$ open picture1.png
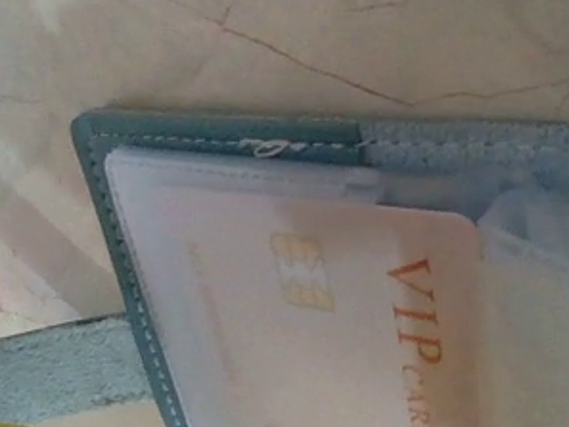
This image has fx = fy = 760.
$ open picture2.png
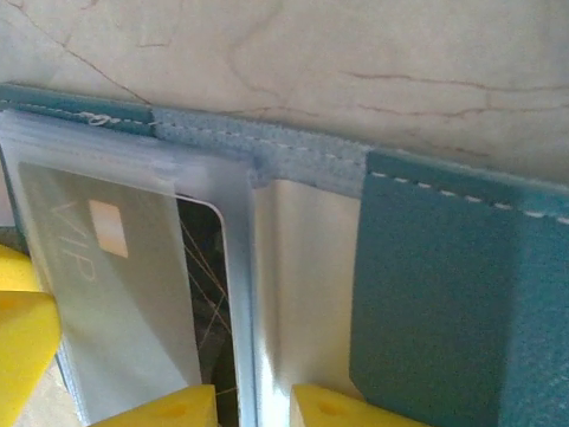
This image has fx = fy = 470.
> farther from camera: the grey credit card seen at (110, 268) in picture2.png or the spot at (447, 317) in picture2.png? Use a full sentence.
Of the grey credit card seen at (110, 268) in picture2.png and the spot at (447, 317) in picture2.png, the one sitting further away is the grey credit card seen at (110, 268) in picture2.png.
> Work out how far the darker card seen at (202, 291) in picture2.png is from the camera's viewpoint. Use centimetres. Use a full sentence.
The photo places the darker card seen at (202, 291) in picture2.png at a depth of 8.2 cm.
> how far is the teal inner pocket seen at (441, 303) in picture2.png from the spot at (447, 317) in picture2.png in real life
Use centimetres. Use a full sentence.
A string stretched from the spot at (447, 317) in picture2.png to the teal inner pocket seen at (441, 303) in picture2.png would measure 0.2 cm.
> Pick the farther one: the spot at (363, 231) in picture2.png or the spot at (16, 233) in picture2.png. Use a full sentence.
Of the spot at (363, 231) in picture2.png and the spot at (16, 233) in picture2.png, the more remote from the camera is the spot at (16, 233) in picture2.png.
